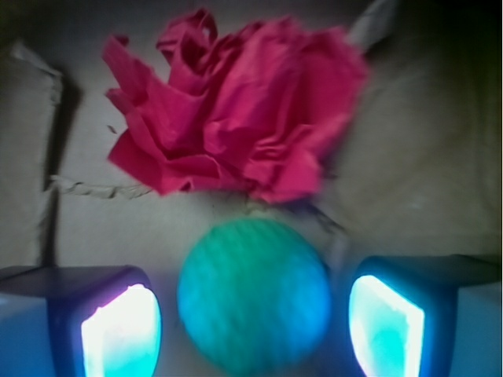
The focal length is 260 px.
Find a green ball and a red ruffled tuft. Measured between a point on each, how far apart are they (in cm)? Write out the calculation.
Green ball: pixel (253, 294), depth ≈ 5.5 cm
Red ruffled tuft: pixel (236, 117), depth ≈ 5.4 cm
Difference across the image ≈ 3.8 cm
Depth difference = 5.5 − 5.4 = 0.1 cm
Distance = √(difference across the image² + depth difference²) = √(3.8² + 0.1²) = 3.8 cm
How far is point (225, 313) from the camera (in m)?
0.055
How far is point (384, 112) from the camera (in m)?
0.079
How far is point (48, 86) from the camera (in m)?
0.098
